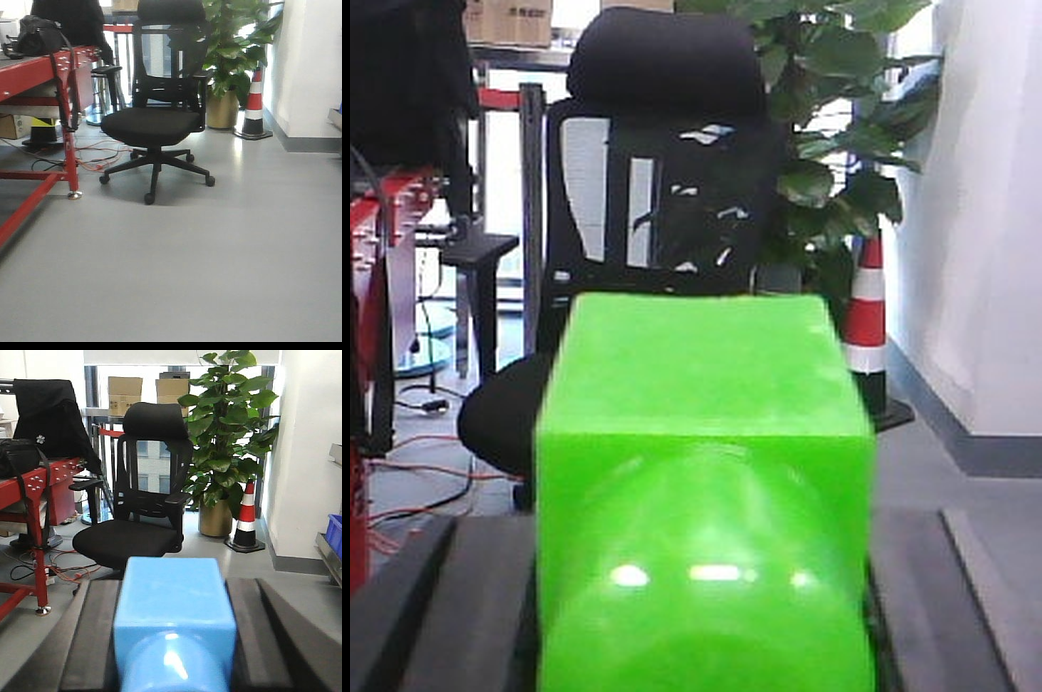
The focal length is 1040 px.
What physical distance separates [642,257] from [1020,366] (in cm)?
94.0

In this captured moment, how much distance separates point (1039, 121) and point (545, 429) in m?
2.326

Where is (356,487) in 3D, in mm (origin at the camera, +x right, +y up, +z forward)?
(-548, -228, 1701)

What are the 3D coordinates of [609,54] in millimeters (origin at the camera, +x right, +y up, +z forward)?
(-165, 554, 1944)

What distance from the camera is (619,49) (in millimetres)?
1940

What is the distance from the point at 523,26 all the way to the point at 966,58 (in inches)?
43.04

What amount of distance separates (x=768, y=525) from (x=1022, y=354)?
2.441 m

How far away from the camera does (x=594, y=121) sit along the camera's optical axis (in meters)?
2.015

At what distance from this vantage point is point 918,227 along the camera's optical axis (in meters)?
2.804

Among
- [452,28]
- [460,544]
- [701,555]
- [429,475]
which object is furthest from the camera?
[429,475]

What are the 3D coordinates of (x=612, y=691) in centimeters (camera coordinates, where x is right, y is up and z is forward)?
(-0.6, -2.6, 8.0)

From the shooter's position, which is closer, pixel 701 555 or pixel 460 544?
pixel 701 555

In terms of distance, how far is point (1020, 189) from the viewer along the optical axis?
2285 millimetres

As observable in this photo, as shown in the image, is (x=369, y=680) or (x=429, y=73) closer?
(x=369, y=680)

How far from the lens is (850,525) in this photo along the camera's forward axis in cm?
9.1

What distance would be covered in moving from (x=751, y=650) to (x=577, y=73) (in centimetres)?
198.2

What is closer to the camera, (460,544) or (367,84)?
(460,544)

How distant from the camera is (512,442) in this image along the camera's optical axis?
1707 millimetres

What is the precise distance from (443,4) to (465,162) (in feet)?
1.194

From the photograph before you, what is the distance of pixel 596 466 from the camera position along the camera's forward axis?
3.52 inches

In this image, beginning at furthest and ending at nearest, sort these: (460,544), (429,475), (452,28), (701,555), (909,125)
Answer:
(909,125), (429,475), (452,28), (460,544), (701,555)

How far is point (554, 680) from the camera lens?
8.2 cm

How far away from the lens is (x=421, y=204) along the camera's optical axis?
1947mm
